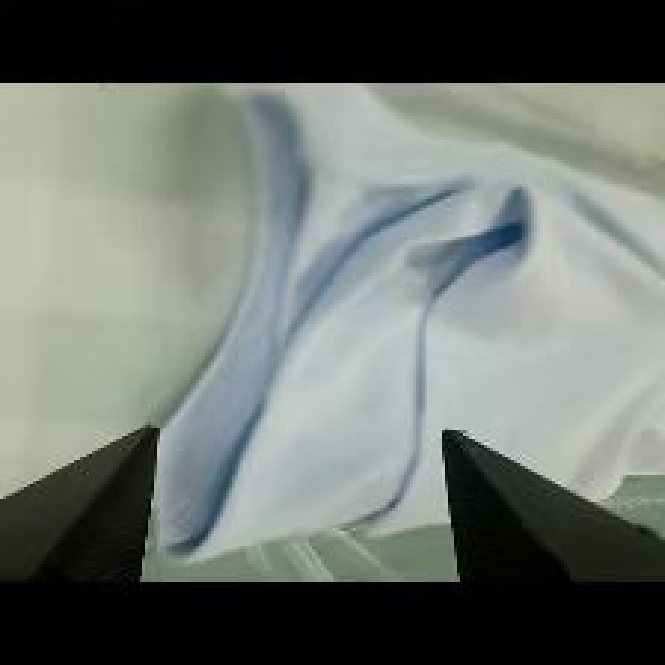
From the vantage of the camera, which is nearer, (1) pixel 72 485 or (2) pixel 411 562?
(1) pixel 72 485

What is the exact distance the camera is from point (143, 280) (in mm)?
221

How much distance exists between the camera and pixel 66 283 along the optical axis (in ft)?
0.687

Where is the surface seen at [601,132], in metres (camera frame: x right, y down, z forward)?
(0.118, -0.086, 0.289)

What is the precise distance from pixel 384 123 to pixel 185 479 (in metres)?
0.145

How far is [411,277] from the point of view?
27.6cm

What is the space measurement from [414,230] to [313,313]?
4.8cm

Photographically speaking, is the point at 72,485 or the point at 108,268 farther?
the point at 108,268

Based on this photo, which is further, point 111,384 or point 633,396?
point 633,396

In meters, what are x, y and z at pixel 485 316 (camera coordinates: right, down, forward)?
(0.075, -0.012, 0.306)

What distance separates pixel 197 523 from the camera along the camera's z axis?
0.916ft

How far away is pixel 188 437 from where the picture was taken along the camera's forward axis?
0.258 metres

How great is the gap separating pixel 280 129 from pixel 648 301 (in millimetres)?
236

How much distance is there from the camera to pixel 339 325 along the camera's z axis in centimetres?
26.9

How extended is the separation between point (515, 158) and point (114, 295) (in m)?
0.158

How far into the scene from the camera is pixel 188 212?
0.218 meters

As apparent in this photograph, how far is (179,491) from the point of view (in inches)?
10.52

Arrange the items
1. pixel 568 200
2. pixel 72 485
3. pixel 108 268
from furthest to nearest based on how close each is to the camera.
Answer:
pixel 568 200, pixel 108 268, pixel 72 485

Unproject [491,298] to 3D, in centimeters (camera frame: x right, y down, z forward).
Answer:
(7.6, -1.9, 30.1)

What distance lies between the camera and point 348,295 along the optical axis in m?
0.263

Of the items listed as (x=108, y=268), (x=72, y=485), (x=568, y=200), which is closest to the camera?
(x=72, y=485)

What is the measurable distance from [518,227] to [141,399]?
0.162 metres

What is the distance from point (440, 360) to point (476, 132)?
98mm
